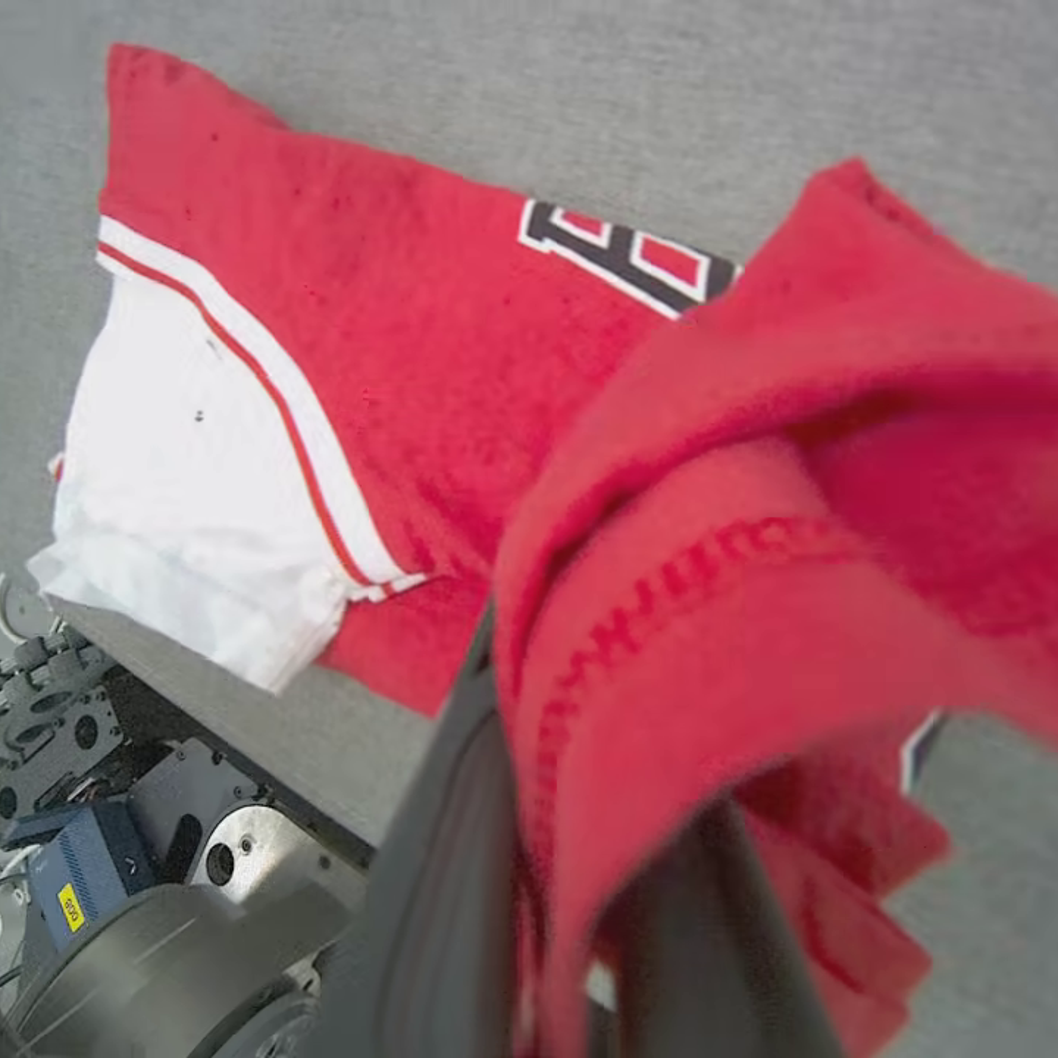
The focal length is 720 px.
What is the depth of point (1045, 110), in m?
0.157
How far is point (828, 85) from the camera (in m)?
0.173
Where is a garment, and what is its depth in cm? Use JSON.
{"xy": [322, 296], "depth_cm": 20.6}
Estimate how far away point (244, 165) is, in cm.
21.2
